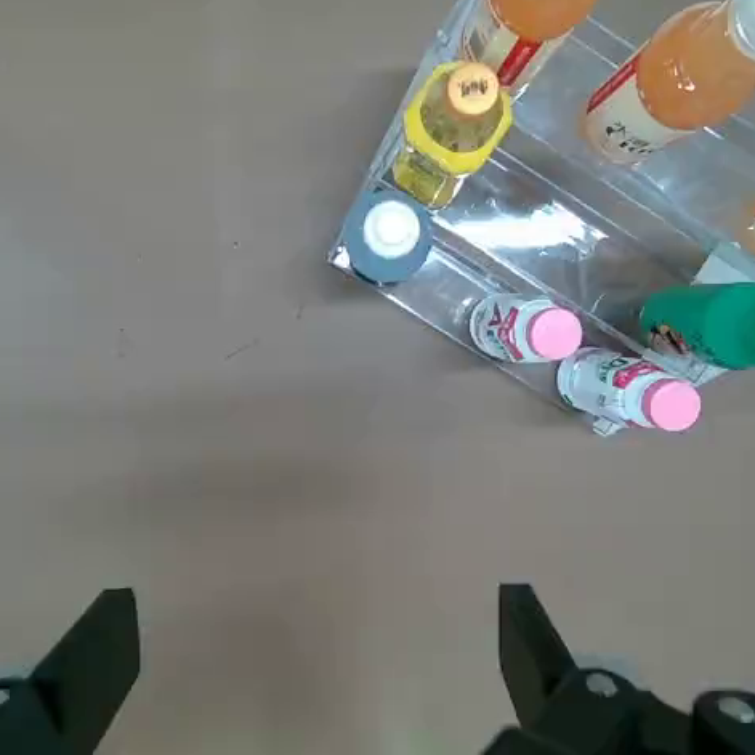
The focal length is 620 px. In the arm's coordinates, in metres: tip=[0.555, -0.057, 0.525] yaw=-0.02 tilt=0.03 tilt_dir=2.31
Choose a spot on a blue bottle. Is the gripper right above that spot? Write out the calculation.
Blue bottle: pixel (387, 242)
Where the gripper would land: (360, 377)
Gap right in the image ≈ 0.023 m
Gap up in the image ≈ 0.117 m
Image right, in the arm's axes = (cos(yaw), sin(yaw)) = (cos(-0.02), sin(-0.02)) = (1.000, -0.020)
Image up, in the arm's axes = (-sin(yaw), cos(yaw)) = (0.020, 1.000)
Move = gap right × image right + gap up × image up = 0.023 × (1.000, -0.020) + 0.117 × (0.020, 1.000) = (0.025, 0.117) m
New position = tip + move = (0.555, -0.057) + (0.025, 0.117) = (0.580, 0.060) m
Length of the move = √(0.025² + 0.117²) = 0.120 m
Lined up (within 0.02 m)? 0.120 ≥ 0.02, so no
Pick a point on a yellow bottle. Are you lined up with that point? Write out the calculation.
Yellow bottle: pixel (452, 130)
Where the gripper would land: (360, 377)
Gap right in the image ≈ 0.060 m
Gap up in the image ≈ 0.176 m
Image right, in the arm's axes = (cos(yaw), sin(yaw)) = (cos(-0.02), sin(-0.02)) = (1.000, -0.020)
Image up, in the arm's axes = (-sin(yaw), cos(yaw)) = (0.020, 1.000)
Move = gap right × image right + gap up × image up = 0.060 × (1.000, -0.020) + 0.176 × (0.020, 1.000) = (0.064, 0.175) m
New position = tip + move = (0.555, -0.057) + (0.064, 0.175) = (0.619, 0.118) m
Length of the move = √(0.064² + 0.175²) = 0.186 m
Lined up (within 0.02 m)? 0.186 ≥ 0.02, so no
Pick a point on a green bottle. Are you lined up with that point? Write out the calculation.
Green bottle: pixel (750, 327)
Where the gripper would land: (360, 377)
Gap right in the image ≈ 0.274 m
Gap up in the image ≈ 0.057 m
Image right, in the arm's axes = (cos(yaw), sin(yaw)) = (cos(-0.02), sin(-0.02)) = (1.000, -0.020)
Image up, in the arm's axes = (-sin(yaw), cos(yaw)) = (0.020, 1.000)
Move = gap right × image right + gap up × image up = 0.274 × (1.000, -0.020) + 0.057 × (0.020, 1.000) = (0.275, 0.052) m
New position = tip + move = (0.555, -0.057) + (0.275, 0.052) = (0.830, -0.005) m
Length of the move = √(0.275² + 0.052²) = 0.280 m
Lined up (within 0.02 m)? 0.280 ≥ 0.02, so no
